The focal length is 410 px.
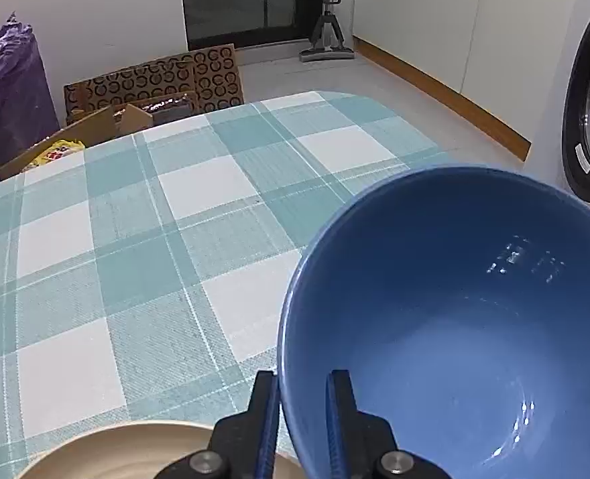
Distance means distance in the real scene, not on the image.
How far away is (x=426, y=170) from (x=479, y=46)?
4.524 ft

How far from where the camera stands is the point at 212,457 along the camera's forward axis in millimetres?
75

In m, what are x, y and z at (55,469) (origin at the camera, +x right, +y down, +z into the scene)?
(-0.117, 0.108, 0.150)

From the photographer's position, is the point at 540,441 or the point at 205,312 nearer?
the point at 540,441

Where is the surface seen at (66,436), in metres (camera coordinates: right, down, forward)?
(-0.141, 0.116, 0.200)

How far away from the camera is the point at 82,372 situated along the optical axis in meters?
0.23

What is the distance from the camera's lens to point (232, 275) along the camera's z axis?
0.29 meters

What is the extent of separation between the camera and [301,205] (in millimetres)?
352

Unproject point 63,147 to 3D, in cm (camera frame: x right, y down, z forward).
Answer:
(-47.4, -19.9, 73.7)

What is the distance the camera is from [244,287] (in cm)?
28.7

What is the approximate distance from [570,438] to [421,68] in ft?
5.51

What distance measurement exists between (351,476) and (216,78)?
45.85 inches

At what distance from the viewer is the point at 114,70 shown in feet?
3.28

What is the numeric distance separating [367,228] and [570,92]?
40.70 inches

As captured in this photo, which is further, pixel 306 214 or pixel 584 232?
pixel 306 214

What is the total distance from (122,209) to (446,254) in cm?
28.4

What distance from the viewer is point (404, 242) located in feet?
0.61

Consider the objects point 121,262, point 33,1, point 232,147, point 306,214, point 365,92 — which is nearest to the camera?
point 121,262

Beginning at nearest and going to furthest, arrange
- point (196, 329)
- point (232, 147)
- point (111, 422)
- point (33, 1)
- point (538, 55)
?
point (111, 422)
point (196, 329)
point (232, 147)
point (33, 1)
point (538, 55)

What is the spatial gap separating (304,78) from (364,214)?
1671 millimetres

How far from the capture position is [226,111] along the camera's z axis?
483 mm

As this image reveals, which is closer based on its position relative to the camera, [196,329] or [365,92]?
[196,329]

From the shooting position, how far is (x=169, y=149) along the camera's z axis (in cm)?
42.3
